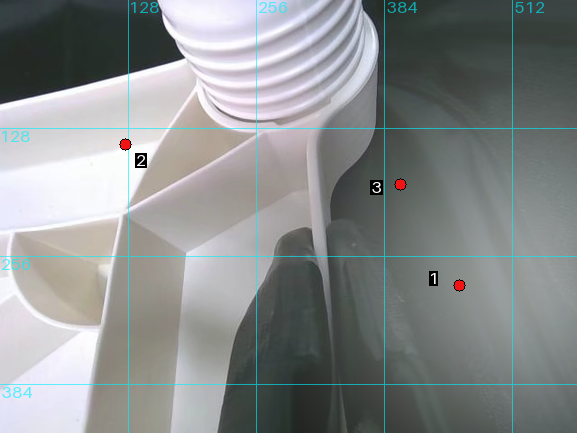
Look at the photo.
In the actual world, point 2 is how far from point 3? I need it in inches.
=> 5.6 inches.
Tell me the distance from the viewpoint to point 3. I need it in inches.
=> 5.0 inches.
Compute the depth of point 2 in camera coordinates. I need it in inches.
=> 7.4 inches.
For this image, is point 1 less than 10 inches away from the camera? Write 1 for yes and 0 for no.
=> 1
